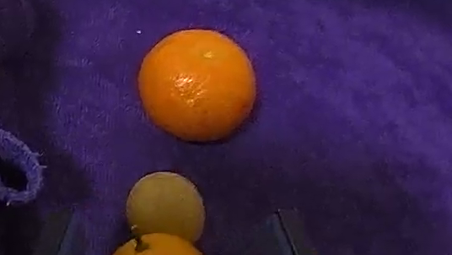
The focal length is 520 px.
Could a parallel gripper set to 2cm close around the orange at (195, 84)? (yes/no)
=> No.
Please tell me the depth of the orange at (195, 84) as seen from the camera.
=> 172mm.
